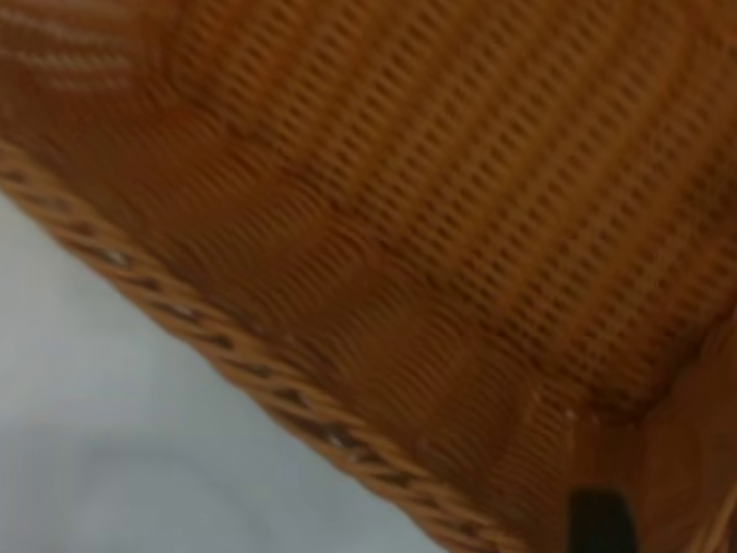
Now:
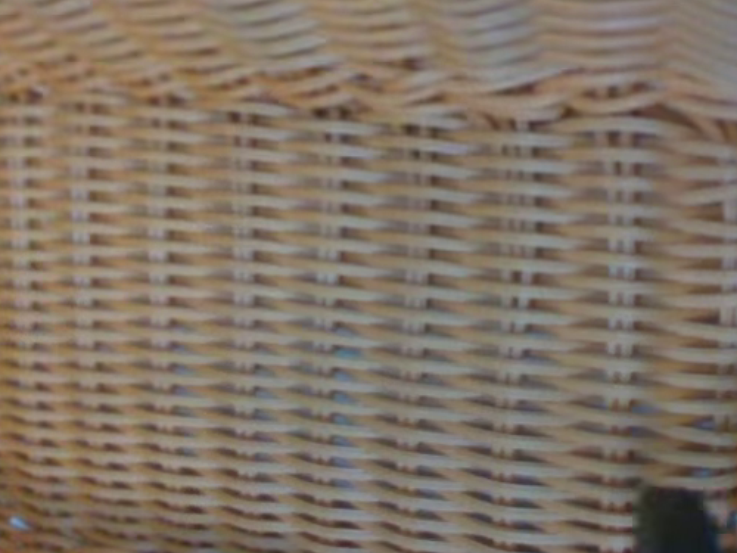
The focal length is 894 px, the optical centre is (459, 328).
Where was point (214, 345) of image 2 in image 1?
out of view
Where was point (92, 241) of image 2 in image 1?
out of view
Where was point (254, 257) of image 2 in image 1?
out of view
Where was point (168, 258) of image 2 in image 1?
out of view
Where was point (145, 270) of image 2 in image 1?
out of view
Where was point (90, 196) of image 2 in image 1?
out of view
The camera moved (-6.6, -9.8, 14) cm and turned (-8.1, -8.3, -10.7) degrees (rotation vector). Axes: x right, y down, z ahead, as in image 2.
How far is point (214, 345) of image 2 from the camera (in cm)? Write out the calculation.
Same point in image 1: out of view, so can't triangulate
Depth: about 22.8 cm
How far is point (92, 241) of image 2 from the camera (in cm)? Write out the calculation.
Same point in image 1: out of view, so can't triangulate
Depth: about 23.6 cm
